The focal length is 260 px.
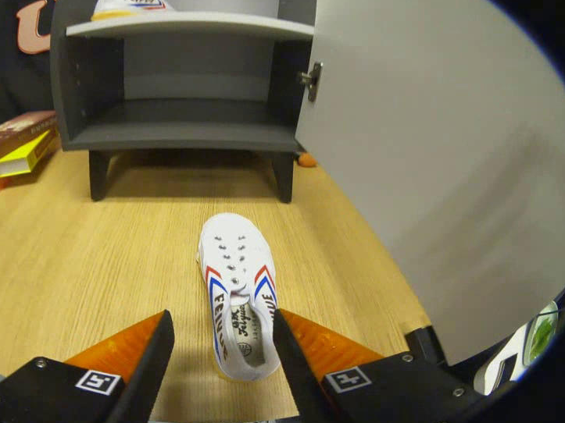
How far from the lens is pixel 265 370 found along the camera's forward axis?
0.163 meters

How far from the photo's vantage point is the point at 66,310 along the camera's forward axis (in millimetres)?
191

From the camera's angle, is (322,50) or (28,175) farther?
(28,175)

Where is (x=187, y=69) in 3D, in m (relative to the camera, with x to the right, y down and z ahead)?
(-0.185, -0.354, 0.444)

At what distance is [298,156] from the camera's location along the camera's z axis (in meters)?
0.549

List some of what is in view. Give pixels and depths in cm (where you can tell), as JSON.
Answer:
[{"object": "grey shoe cabinet", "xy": [187, 69], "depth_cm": 44.2}, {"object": "wooden table", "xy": [46, 272], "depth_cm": 21.5}, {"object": "white sneaker", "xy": [238, 287]}]

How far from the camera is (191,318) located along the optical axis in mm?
237

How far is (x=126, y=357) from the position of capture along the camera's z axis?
7.8 centimetres

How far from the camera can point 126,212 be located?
0.330m

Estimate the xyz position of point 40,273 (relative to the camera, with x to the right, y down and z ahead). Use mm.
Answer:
(-304, 96, 209)

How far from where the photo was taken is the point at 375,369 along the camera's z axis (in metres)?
0.073

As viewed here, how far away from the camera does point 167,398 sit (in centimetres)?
16.0

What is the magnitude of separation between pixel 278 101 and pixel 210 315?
0.449m

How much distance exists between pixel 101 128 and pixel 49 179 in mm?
202

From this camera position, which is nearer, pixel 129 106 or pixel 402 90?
pixel 402 90

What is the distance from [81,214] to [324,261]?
37.3cm

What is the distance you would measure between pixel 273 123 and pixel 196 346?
383 millimetres
